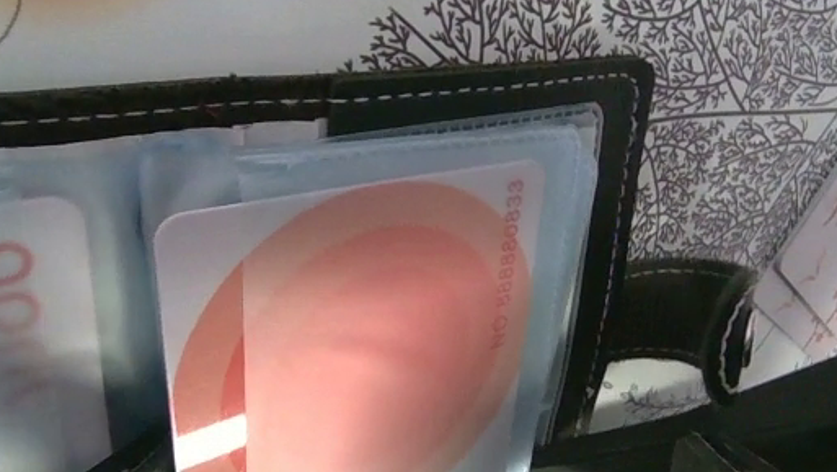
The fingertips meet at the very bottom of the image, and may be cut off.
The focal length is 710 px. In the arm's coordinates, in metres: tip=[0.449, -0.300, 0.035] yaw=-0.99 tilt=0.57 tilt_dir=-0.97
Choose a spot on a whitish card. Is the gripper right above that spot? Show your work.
Whitish card: pixel (367, 378)
Spot straight below the gripper: (407, 431)
Error right in the picture ≈ -0.006 m
Error up in the picture ≈ 0.012 m
Picture right, in the arm's axes = (cos(yaw), sin(yaw)) = (cos(-0.99), sin(-0.99)) = (0.549, -0.836)
Picture up, in the arm's axes = (-sin(yaw), cos(yaw)) = (0.836, 0.549)
Move = error right × picture right + error up × picture up = -0.006 × (0.549, -0.836) + 0.012 × (0.836, 0.549) = (0.007, 0.012) m
Goal = tip + move = (0.449, -0.300) + (0.007, 0.012) = (0.456, -0.288) m
Length of the move = √(0.007² + 0.012²) = 0.014 m
Lined up (within 0.02 m)? 0.014 < 0.02, so yes
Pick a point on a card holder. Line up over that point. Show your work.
Card holder: pixel (473, 92)
Spot straight below the gripper: (407, 431)
Error right in the picture ≈ 0.018 m
Error up in the picture ≈ 0.046 m
Picture right, in the arm's axes = (cos(yaw), sin(yaw)) = (cos(-0.99), sin(-0.99)) = (0.549, -0.836)
Picture up, in the arm's axes = (-sin(yaw), cos(yaw)) = (0.836, 0.549)
Move = error right × picture right + error up × picture up = 0.018 × (0.549, -0.836) + 0.046 × (0.836, 0.549) = (0.048, 0.010) m
Goal = tip + move = (0.449, -0.300) + (0.048, 0.010) = (0.497, -0.290) m
Length of the move = √(0.048² + 0.010²) = 0.049 m
Lined up already (within 0.02 m)? 0.049 ≥ 0.02, so no
